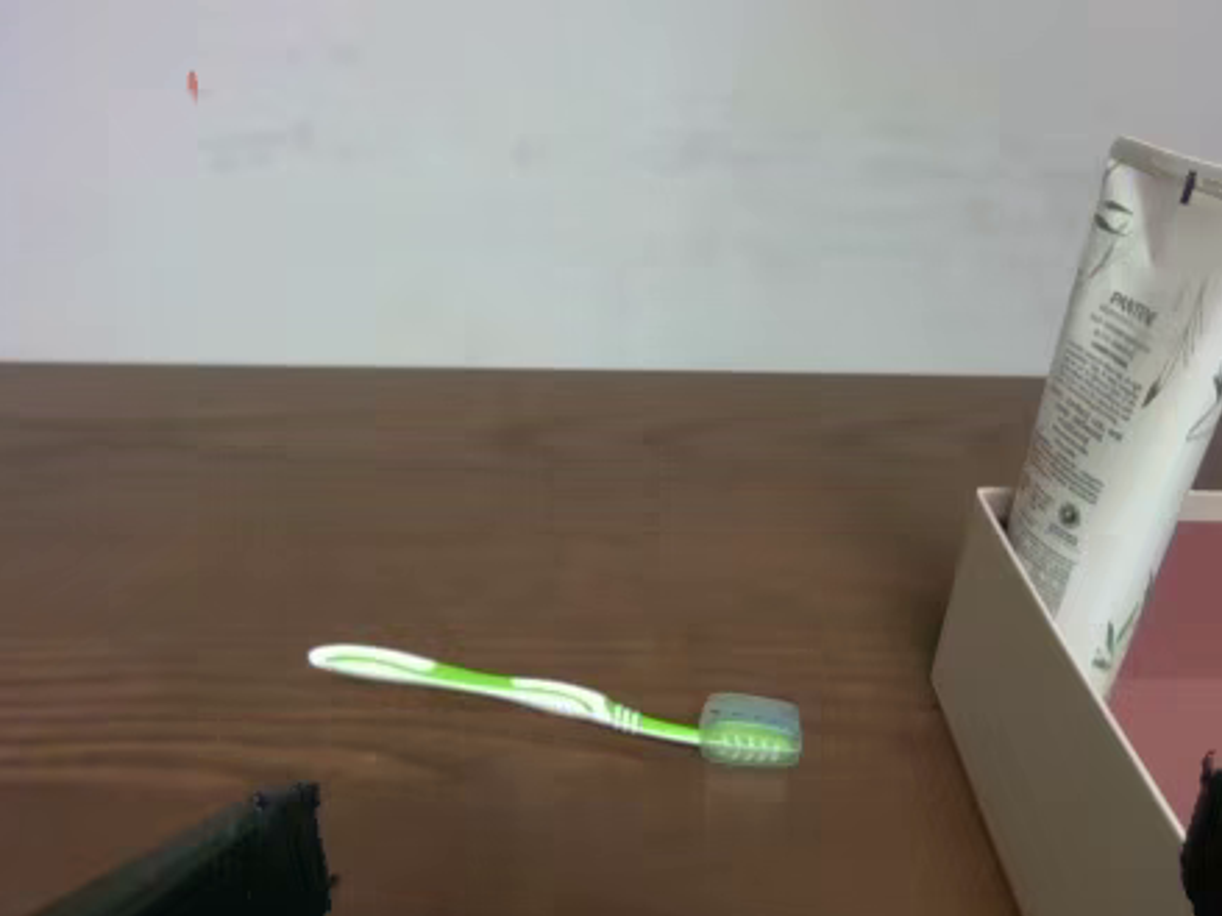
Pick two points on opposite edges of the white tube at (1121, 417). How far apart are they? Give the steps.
Physical span ≈ 5.1 cm
Edges: (1044, 395), (1206, 443)
Apparent span = √((1206 - 1044)² + (443 - 395)²) = 169 px
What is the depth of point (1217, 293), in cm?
23.2
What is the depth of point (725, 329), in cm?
61.1
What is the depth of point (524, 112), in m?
0.52
